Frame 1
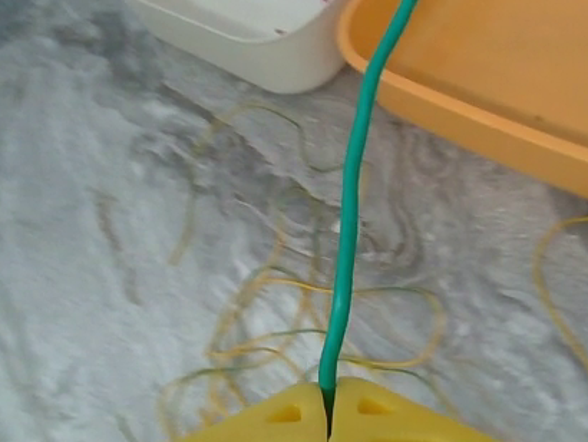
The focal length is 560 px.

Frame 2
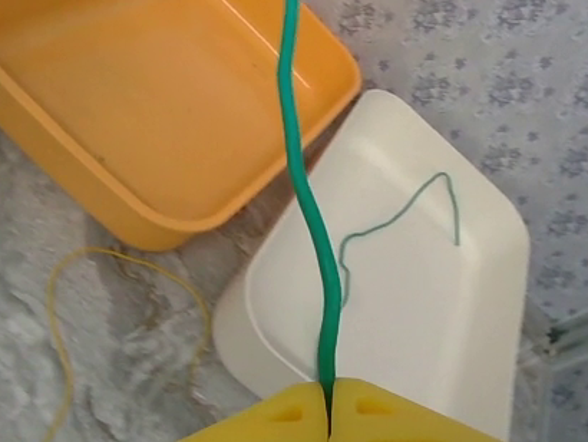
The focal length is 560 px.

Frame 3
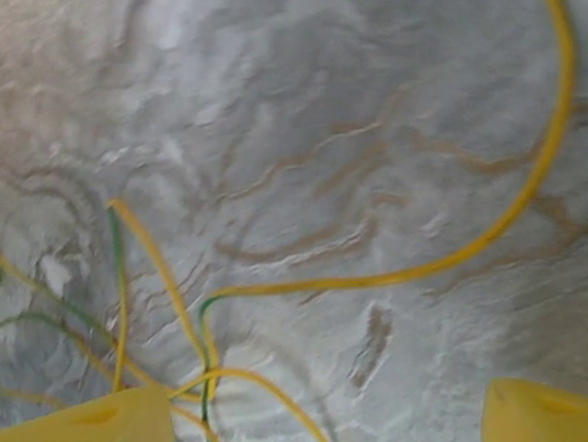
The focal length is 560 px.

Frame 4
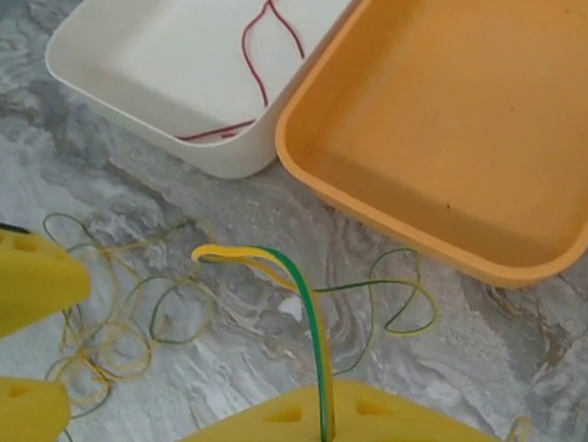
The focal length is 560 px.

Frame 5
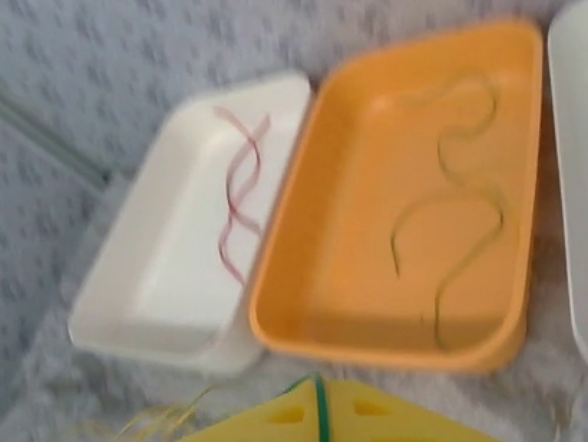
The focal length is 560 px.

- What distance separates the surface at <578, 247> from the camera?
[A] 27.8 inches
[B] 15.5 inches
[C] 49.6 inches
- B
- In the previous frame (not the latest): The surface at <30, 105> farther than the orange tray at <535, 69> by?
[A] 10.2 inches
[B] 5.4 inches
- B
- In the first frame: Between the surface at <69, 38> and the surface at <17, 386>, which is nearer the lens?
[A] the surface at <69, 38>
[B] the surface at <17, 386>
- B
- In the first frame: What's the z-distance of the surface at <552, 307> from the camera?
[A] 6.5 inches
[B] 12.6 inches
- B
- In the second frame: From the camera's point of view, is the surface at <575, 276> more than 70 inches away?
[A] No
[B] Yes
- A
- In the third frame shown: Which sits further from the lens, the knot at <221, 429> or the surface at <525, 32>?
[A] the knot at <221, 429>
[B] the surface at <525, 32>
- A
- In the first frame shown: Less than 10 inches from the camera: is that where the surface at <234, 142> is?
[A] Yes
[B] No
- B
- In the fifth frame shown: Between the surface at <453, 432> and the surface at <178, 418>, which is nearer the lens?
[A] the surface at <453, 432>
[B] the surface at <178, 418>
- A
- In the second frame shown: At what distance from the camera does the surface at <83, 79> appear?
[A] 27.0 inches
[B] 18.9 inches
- B
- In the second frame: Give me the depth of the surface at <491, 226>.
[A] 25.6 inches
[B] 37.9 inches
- A
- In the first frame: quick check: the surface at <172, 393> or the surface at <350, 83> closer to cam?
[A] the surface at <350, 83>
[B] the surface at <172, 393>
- B
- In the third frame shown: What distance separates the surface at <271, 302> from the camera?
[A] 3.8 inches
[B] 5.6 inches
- B
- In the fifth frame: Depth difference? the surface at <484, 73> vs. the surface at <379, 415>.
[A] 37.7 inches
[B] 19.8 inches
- B
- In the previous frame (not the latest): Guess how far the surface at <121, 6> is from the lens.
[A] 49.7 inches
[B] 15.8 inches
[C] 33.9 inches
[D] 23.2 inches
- D
